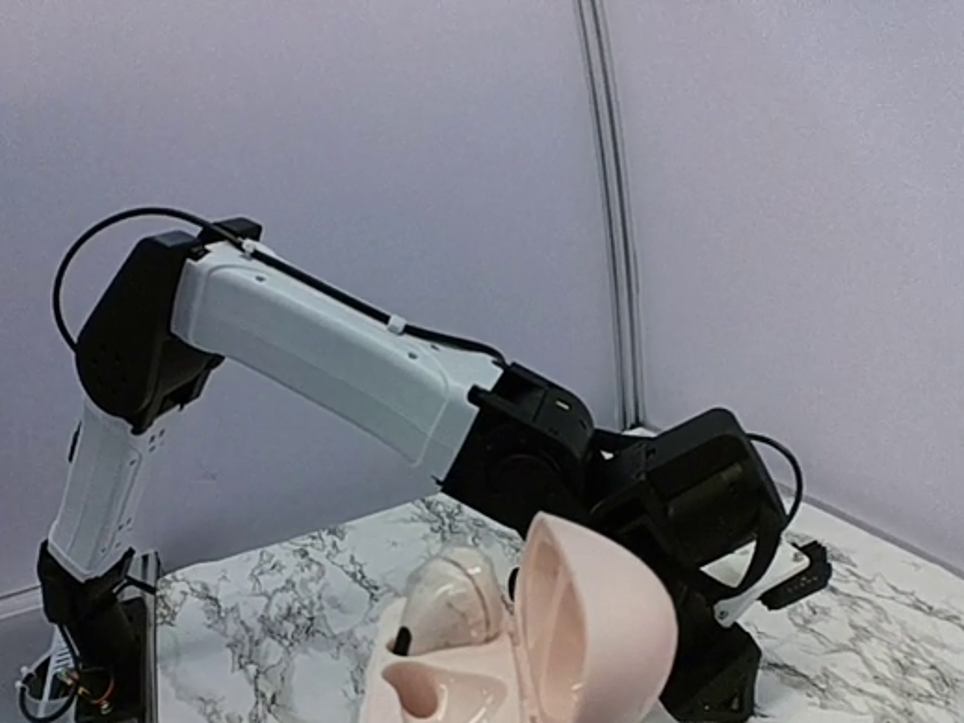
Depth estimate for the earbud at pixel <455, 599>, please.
9 cm.
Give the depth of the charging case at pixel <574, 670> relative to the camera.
7 cm.
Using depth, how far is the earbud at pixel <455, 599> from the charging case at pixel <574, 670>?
2 cm.
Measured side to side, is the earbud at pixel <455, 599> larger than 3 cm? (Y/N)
N.
